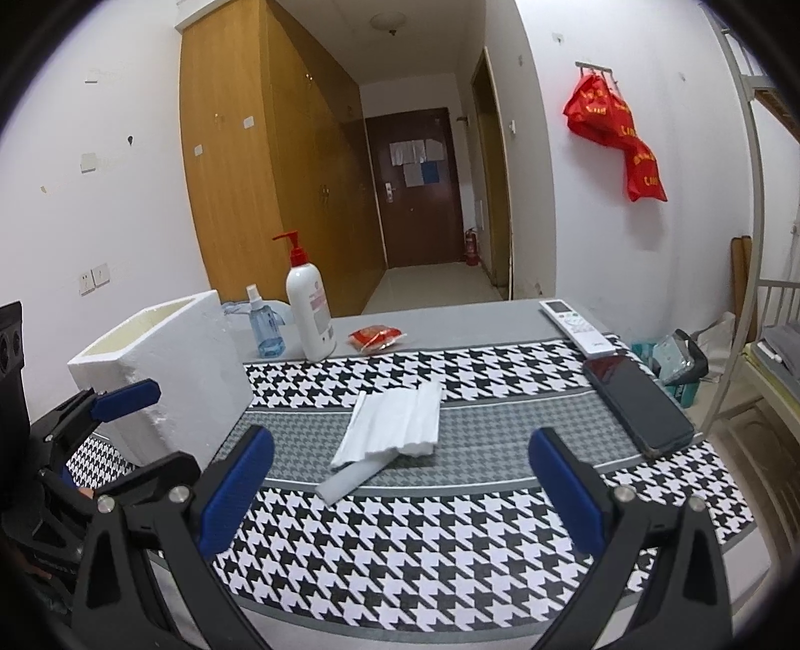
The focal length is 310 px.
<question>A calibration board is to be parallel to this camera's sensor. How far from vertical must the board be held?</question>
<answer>24°</answer>
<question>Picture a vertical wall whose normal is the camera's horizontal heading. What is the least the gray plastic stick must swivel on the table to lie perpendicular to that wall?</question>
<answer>53°</answer>
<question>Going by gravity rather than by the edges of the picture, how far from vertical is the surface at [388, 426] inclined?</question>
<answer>82°</answer>
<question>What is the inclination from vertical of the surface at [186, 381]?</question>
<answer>1°</answer>
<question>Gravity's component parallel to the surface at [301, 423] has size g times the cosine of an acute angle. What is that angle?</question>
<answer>90°</answer>
